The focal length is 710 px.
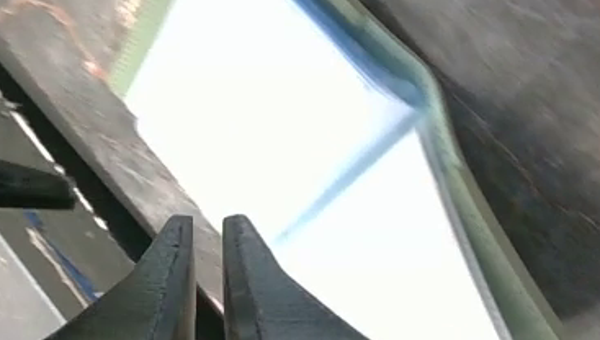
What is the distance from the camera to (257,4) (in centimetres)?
18.6

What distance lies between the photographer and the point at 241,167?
0.22m

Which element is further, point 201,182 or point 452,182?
point 201,182

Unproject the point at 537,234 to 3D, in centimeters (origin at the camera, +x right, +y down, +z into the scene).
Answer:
(5.5, 1.5, 17.6)

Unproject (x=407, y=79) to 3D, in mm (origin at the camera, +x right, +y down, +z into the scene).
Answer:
(25, -22, 175)

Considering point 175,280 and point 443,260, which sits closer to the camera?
point 175,280

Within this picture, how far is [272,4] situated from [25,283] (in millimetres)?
315

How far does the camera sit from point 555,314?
184 mm

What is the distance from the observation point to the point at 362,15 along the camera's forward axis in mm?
173

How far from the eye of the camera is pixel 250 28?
7.54 inches

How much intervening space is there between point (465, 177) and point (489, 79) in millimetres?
27

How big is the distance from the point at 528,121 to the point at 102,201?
0.21 meters

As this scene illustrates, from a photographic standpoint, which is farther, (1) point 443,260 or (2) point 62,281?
(2) point 62,281

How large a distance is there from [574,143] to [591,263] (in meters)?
0.03

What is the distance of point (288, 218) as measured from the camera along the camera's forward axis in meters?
0.22

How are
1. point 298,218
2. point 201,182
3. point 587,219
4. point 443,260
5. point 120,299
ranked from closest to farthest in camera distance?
point 120,299 < point 587,219 < point 443,260 < point 298,218 < point 201,182

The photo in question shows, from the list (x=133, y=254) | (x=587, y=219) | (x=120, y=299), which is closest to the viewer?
(x=120, y=299)

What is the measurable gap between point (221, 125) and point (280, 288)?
0.403 feet

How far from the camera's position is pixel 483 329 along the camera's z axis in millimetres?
193

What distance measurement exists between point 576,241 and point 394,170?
0.146 ft

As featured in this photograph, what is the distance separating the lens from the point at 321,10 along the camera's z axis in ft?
0.58

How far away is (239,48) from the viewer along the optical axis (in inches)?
7.78

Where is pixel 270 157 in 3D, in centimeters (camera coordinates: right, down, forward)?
(-0.9, -0.4, 21.2)
